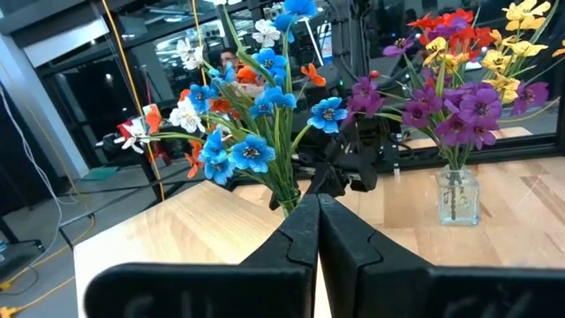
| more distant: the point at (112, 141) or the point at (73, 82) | The point at (73, 82) |
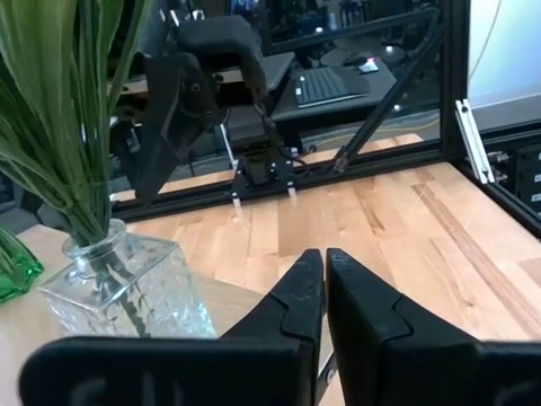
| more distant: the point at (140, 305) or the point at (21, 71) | The point at (140, 305) |
